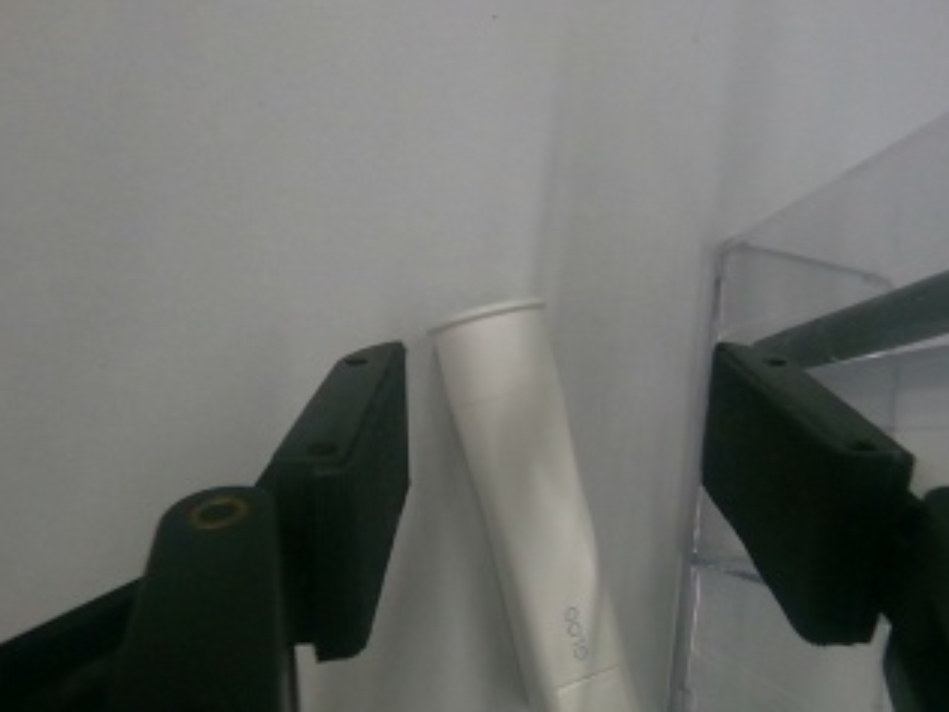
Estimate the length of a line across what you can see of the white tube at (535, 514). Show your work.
Real size ≈ 2.0 cm
Opposite edges: (486, 526), (583, 503)
Size in the image = sqrt((583 - 486)^2 + (526 - 503)^2) = 100 px
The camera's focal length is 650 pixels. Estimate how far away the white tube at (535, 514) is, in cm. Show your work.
Depth = focal length * real size / size in the image = 650 * 2.0 / 100 = 13.0 cm
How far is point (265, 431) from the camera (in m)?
0.14
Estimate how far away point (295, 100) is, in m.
0.15
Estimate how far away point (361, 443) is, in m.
0.08
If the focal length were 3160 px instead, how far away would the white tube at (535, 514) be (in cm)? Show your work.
Depth = focal length * real size / size in the image = 3160 * 2.0 / 100 = 63.2 cm
